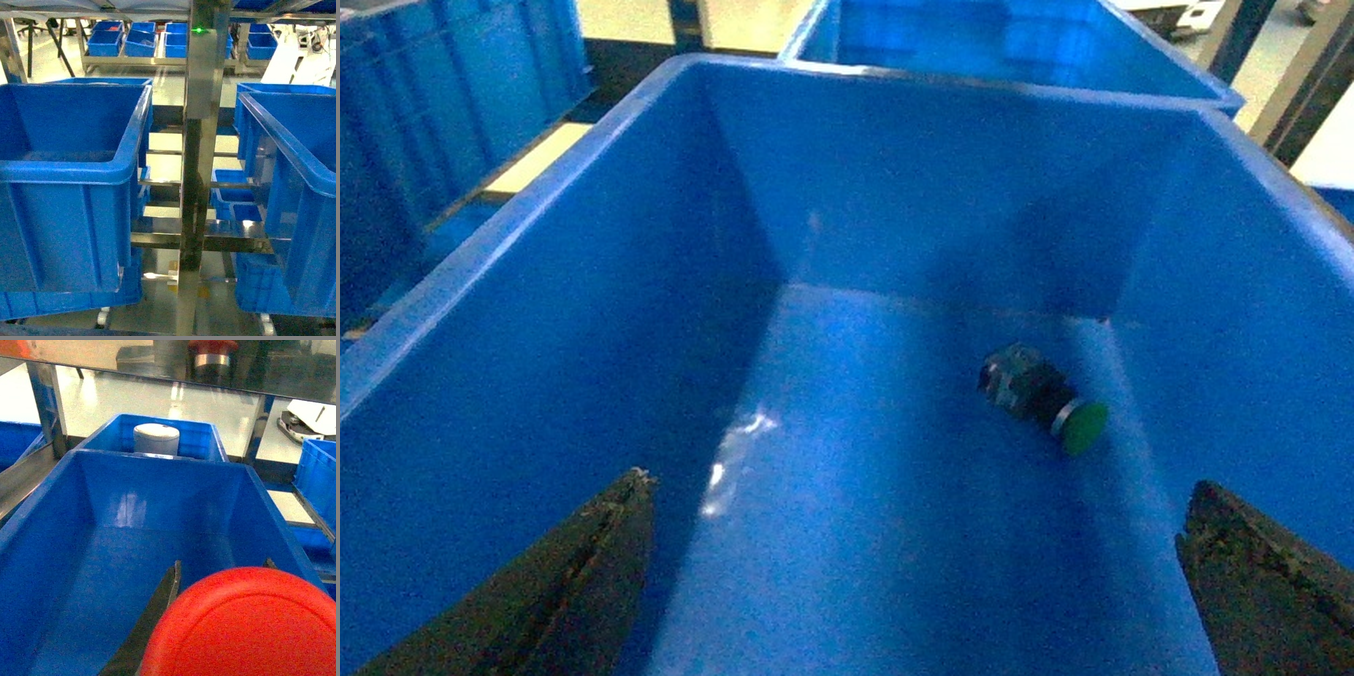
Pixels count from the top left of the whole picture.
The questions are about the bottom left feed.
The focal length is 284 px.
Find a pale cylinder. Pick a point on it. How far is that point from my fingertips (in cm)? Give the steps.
Where the fingertips would meet: at (219, 577), depth ~ 10.0 cm
Pale cylinder: at (157, 438), depth ~ 83.3 cm
Ahead = object depth - fingertip depth = 83.3 - 10.0 = 73.3 cm
Right of the fingertips ~ -12.0 cm
Down from the fingertips ~ -24.5 cm
Total distance = sqrt(ahead**2 + right**2 + down**2) = sqrt(73.3**2 + (-12.0)**2 + (-24.5)**2) = 78.2 cm
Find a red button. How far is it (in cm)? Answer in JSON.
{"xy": [258, 624], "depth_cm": 7.3}
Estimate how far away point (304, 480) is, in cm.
94.2
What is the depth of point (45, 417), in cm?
86.9
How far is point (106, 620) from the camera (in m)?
0.427
